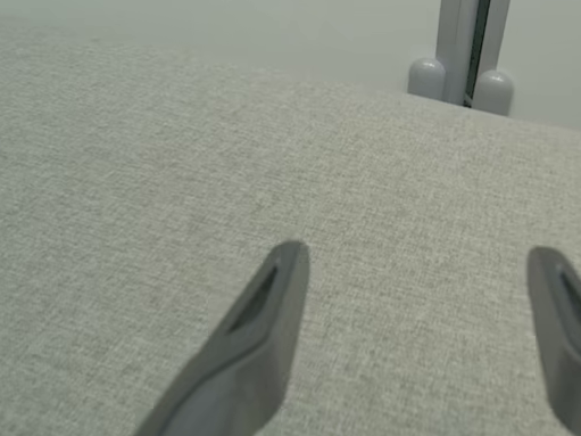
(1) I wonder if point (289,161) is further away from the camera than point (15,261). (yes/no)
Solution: Yes
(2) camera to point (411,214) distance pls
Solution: 20.9 centimetres
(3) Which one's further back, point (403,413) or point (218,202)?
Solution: Point (218,202)
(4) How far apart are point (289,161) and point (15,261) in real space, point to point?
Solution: 10.3 centimetres
